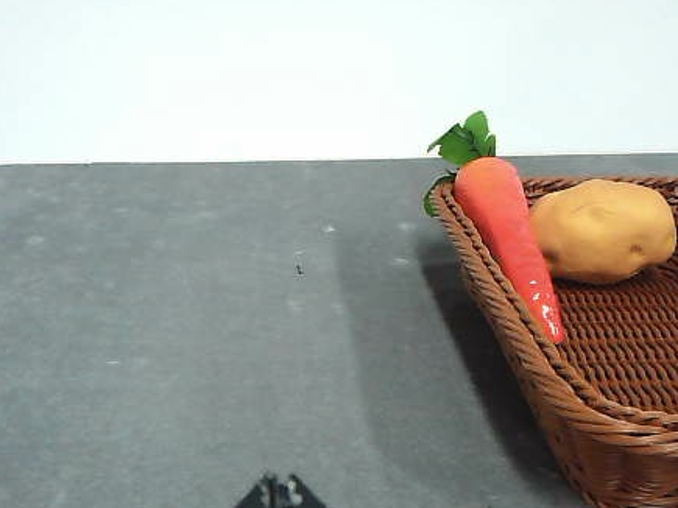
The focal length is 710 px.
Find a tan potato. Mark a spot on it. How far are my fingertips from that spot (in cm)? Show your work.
Where the fingertips would meet: at (279, 499), depth ≈ 13.3 cm
Tan potato: at (602, 229), depth ≈ 41.7 cm
Ahead = object depth − fingertip depth = 41.7 − 13.3 = 28.4 cm
Right of the fingertips ≈ 18.9 cm
Down from the fingertips ≈ -10.1 cm
Total distance = √(ahead² + right² + down²) = √(28.4² + 18.9² + (-10.1)²) = 35.6 cm
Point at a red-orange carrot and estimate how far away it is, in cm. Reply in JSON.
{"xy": [488, 190], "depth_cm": 43.0}
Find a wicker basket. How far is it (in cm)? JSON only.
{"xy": [644, 346], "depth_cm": 38.6}
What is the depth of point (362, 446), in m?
0.330
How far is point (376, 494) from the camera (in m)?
0.302
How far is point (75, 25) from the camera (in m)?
0.675
